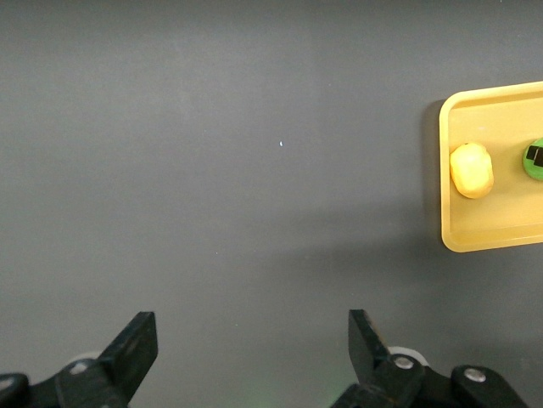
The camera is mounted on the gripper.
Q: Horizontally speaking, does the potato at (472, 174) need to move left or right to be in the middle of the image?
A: Left
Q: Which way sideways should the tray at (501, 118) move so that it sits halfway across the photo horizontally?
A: Left
